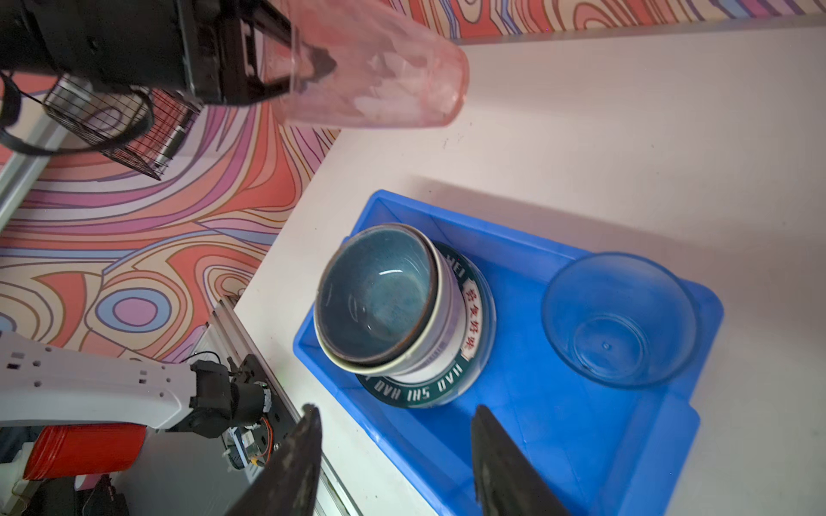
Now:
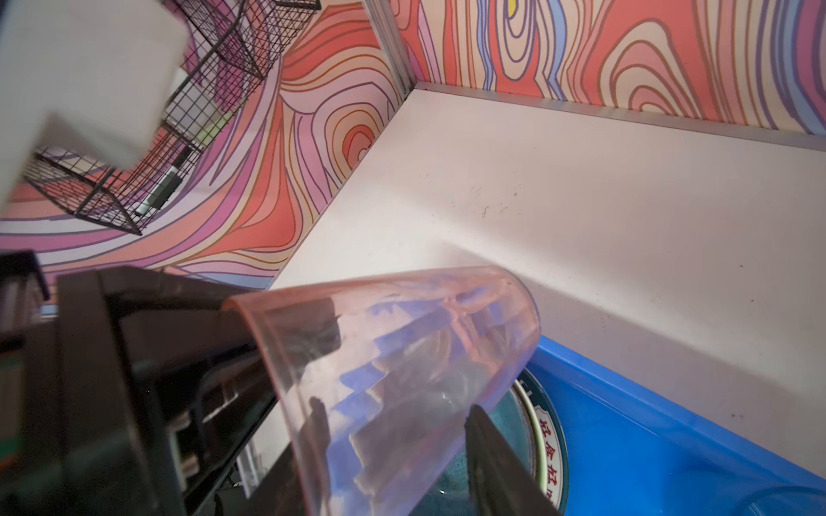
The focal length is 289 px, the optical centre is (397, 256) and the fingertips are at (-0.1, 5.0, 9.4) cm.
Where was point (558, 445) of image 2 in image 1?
[480, 305]
